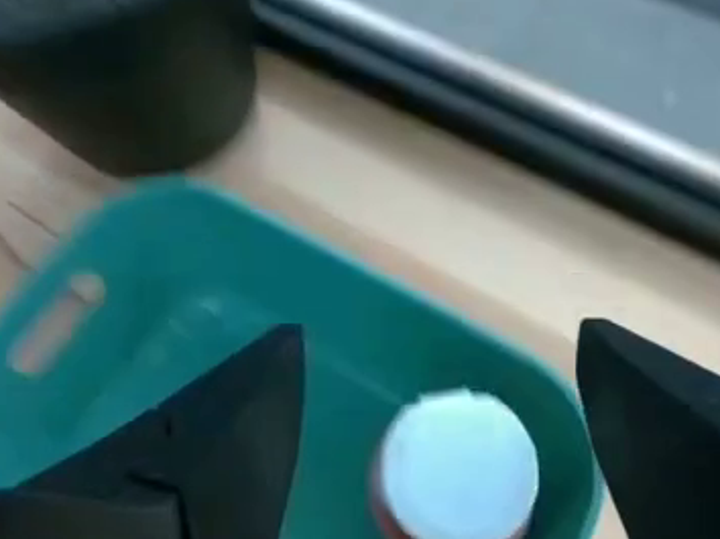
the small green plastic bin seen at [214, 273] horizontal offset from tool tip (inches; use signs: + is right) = -2.8
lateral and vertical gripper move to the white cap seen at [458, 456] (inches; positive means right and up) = [0.0, -0.7]
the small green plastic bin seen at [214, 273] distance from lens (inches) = 8.8
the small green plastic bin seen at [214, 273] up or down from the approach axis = down
